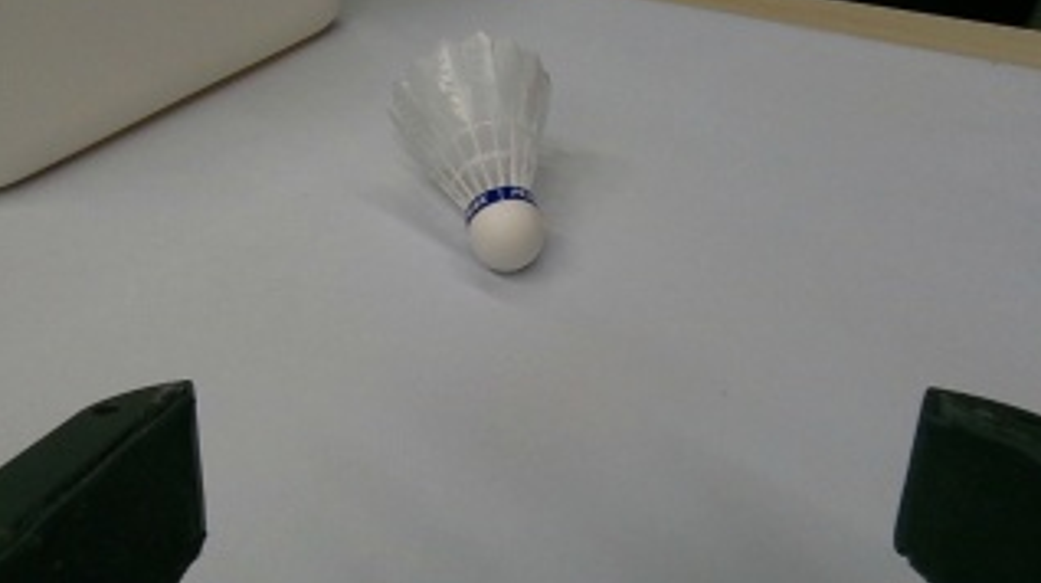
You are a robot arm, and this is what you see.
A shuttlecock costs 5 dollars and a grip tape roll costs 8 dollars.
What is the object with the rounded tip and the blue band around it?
It is a badminton shuttlecock.

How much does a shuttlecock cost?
A shuttlecock costs 5 dollars.

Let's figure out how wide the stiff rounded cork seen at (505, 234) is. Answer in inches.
approximately 1.0 inches

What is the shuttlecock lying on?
It is lying on a flat, pale whitish-grey surface.

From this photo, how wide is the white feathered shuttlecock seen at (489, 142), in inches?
approximately 2.1 inches

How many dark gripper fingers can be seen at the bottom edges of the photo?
There are two dark gripper fingers.

